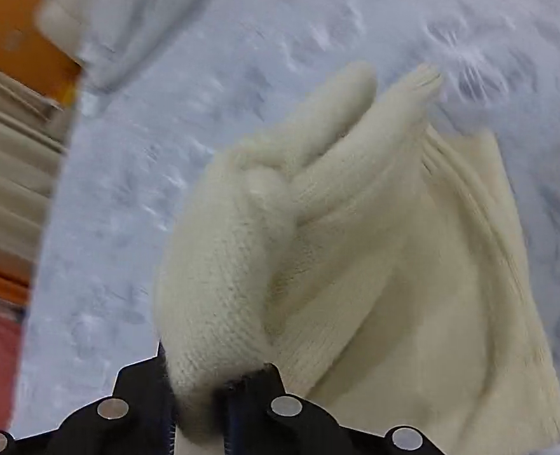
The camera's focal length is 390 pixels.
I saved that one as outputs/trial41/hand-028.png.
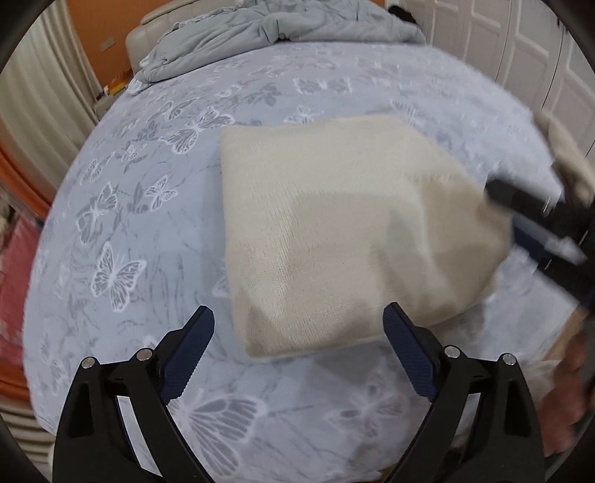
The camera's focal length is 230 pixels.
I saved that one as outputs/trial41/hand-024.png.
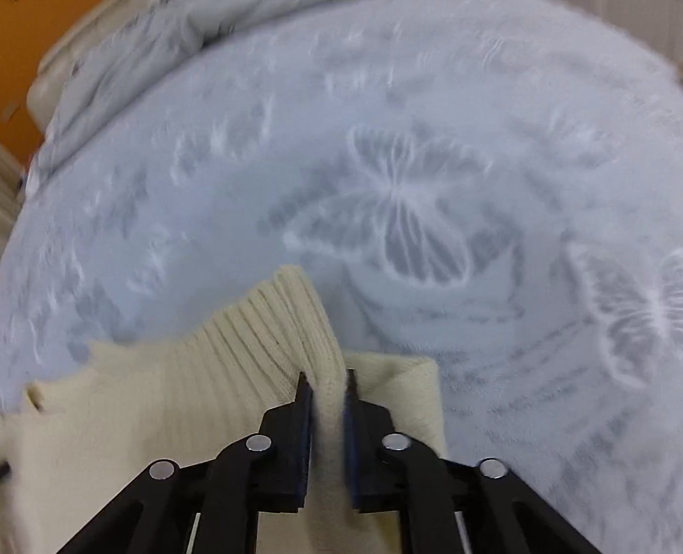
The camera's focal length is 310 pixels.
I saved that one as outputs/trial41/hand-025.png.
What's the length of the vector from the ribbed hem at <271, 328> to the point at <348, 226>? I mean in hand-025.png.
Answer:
~7.4 cm
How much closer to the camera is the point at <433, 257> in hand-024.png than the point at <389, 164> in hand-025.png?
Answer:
5.6 cm
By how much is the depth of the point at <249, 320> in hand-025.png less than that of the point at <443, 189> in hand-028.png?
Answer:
9.1 cm
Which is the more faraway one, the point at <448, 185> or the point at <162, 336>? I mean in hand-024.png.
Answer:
the point at <162, 336>
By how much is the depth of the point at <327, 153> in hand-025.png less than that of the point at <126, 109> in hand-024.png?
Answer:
35.7 cm
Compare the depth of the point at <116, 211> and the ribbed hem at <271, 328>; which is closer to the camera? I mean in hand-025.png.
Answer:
the ribbed hem at <271, 328>
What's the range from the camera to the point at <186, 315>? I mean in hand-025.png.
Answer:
~18.4 cm
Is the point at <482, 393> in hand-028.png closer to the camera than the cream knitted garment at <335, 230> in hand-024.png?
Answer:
nope
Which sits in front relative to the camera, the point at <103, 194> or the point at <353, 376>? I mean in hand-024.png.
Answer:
the point at <353, 376>
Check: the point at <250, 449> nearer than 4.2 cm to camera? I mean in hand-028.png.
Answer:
nope
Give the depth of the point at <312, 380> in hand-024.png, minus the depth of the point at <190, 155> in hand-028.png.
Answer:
-38.2 cm
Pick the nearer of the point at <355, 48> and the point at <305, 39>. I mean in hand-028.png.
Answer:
the point at <355, 48>
